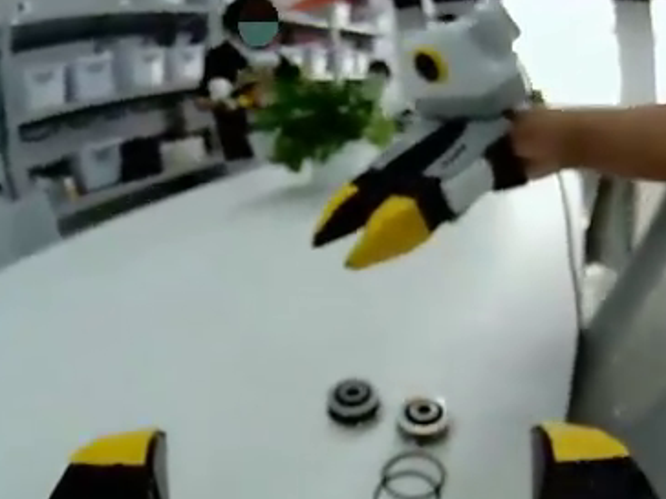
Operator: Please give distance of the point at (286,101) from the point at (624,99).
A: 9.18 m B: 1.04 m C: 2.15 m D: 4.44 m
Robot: D
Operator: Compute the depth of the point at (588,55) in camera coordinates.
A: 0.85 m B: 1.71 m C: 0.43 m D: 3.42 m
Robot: D
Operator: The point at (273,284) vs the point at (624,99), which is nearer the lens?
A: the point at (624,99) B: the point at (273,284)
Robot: B
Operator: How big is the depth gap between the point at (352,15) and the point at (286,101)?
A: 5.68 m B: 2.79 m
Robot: B
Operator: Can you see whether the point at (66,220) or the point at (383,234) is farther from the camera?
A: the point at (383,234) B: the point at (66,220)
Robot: B
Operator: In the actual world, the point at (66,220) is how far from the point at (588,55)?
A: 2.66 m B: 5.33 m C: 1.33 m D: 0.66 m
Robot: B
